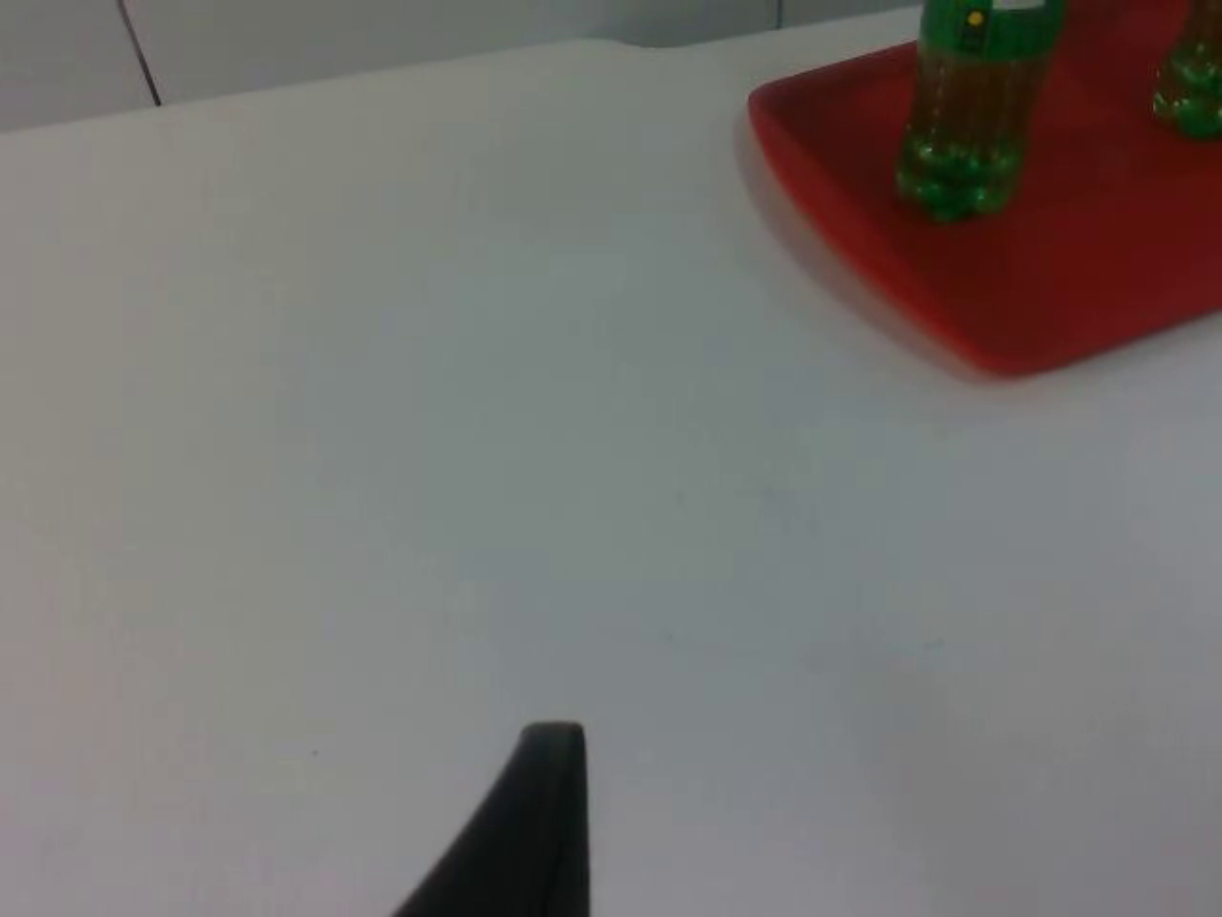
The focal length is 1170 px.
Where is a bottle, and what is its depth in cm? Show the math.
Pixel: (986, 48)
Edges: (915, 96), (1030, 115)
Size in pixels = √((1030 − 915)² + (115 − 96)²) = 117 px
True size ≈ 5.5 cm
Distance from the camera = focal length × true size / size in pixels = 1170 × 5.5 / 117 = 55.0 cm
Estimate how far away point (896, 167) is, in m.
0.65
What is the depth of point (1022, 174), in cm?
64.2
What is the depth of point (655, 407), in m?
0.54
